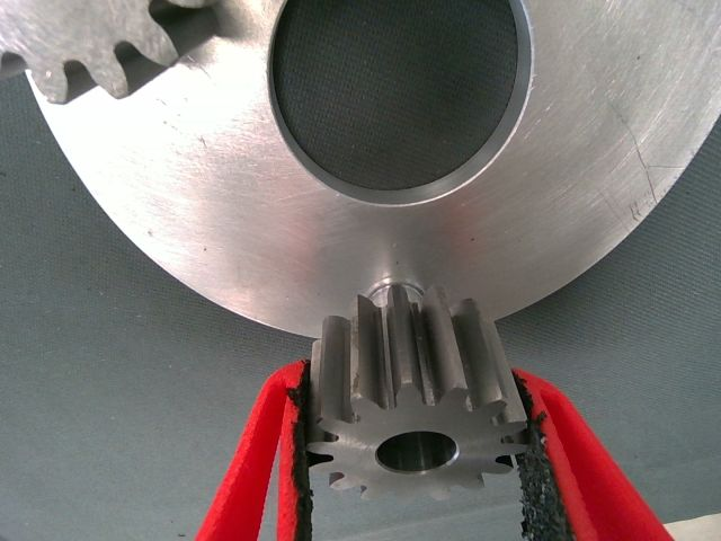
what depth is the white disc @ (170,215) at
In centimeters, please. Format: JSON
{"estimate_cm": 9.4}
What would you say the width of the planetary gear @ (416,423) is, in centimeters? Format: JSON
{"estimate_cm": 3.7}
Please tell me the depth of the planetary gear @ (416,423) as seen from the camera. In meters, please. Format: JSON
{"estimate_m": 0.075}
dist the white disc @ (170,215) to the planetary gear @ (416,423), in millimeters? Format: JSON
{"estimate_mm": 67}
